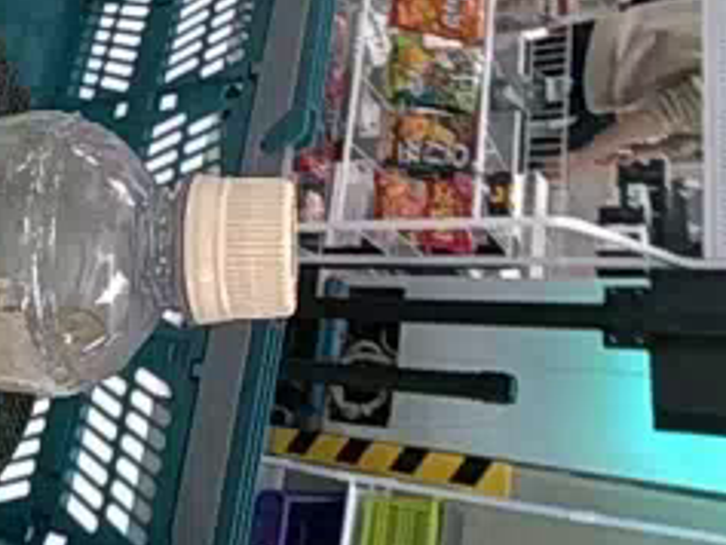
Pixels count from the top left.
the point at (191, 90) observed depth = 0.4 metres
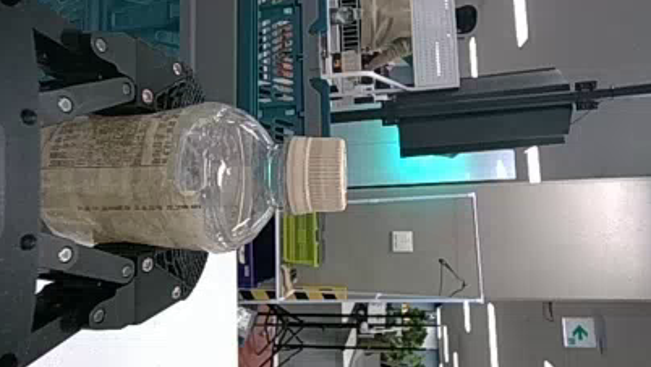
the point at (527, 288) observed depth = 2.0 metres
